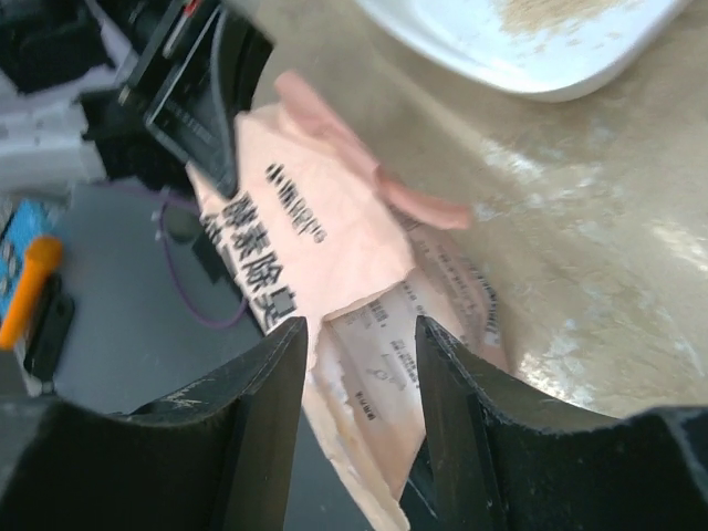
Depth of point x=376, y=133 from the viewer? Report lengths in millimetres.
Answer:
422 mm.
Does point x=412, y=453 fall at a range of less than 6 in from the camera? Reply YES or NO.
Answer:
NO.
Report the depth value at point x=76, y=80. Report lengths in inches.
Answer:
13.1 in.
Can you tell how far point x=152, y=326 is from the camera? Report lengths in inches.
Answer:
22.7 in.
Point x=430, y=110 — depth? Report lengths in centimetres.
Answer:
39.3 cm.
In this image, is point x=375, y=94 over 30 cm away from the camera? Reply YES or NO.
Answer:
YES.
